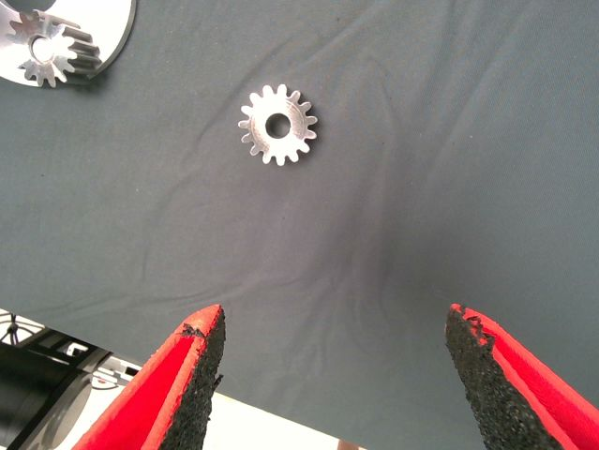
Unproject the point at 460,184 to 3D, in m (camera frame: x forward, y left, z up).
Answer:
(0.258, -0.117, 0.030)

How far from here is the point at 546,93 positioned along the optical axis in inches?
9.26

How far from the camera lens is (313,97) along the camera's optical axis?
0.801 ft

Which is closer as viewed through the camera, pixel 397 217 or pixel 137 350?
pixel 397 217

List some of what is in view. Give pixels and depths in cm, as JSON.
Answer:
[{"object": "larger gear", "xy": [277, 126], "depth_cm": 25.0}]

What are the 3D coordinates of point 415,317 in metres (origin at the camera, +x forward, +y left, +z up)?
(0.295, -0.096, -0.076)

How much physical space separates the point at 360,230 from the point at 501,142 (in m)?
0.117

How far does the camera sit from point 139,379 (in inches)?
2.63

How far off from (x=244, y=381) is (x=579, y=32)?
0.363 m

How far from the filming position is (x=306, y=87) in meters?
0.242

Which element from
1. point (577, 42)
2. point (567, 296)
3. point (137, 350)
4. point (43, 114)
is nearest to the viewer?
point (577, 42)

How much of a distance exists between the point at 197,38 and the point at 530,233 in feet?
0.906

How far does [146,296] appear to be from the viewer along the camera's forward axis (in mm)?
302

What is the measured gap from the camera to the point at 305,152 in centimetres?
24.7

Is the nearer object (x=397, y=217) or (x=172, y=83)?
(x=172, y=83)

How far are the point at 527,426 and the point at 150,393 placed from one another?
6.7cm

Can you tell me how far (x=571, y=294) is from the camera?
0.917 ft

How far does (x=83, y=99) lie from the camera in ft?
0.829
